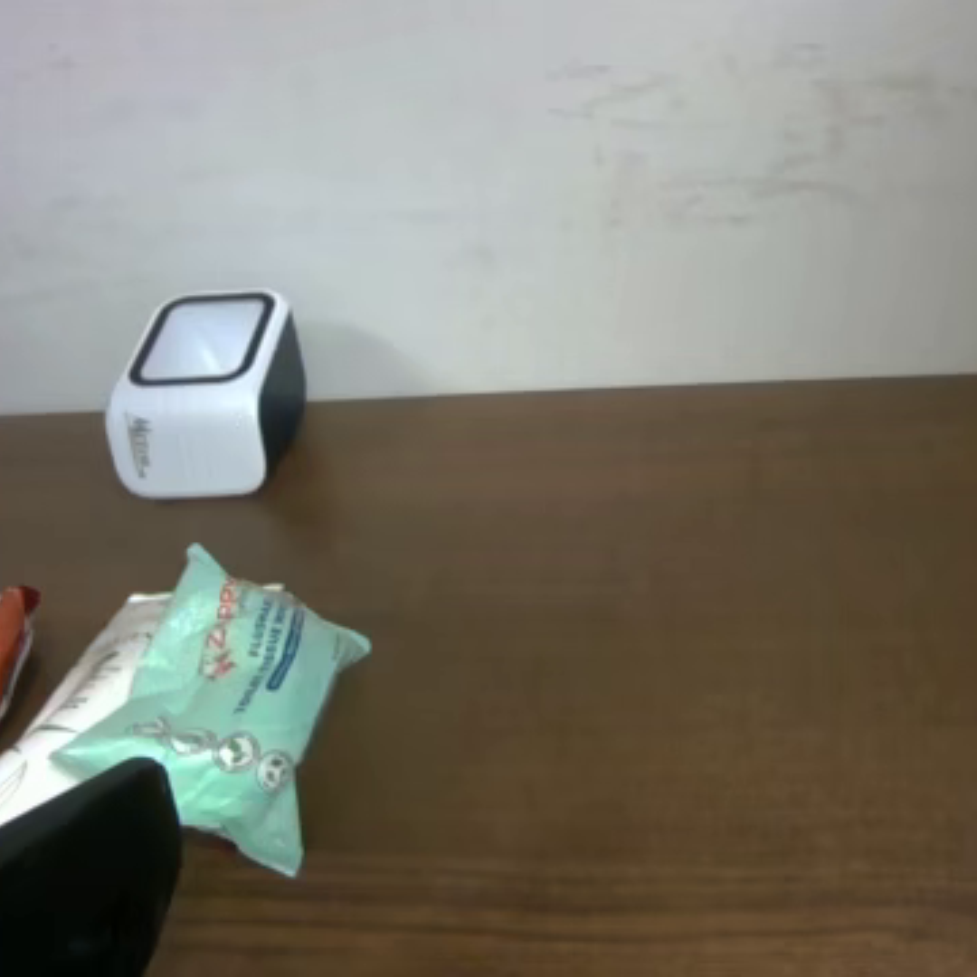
Robot, is the green packet at pixel 245,660 under 11cm from your finger tips?

nope

